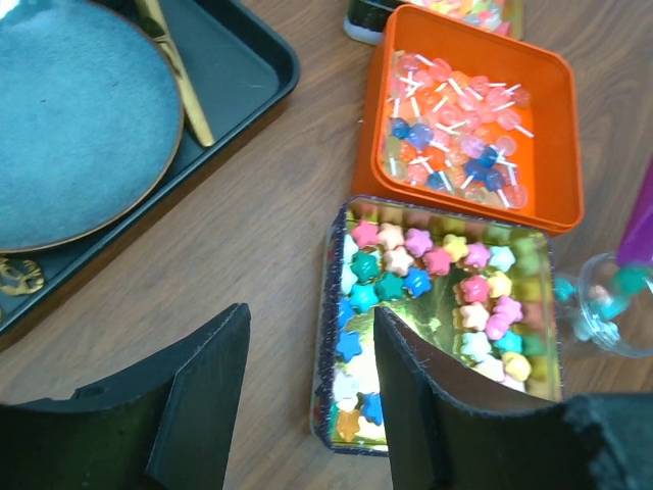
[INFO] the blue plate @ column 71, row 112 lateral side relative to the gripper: left
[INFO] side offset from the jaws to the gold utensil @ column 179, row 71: 121 mm left
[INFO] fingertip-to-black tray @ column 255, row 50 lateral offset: 61 mm left
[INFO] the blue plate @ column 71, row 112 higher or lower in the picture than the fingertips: higher
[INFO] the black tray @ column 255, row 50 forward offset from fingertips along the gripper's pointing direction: 297 mm
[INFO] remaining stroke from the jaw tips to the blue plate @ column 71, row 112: 196 mm
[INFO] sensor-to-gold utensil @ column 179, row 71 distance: 335 mm
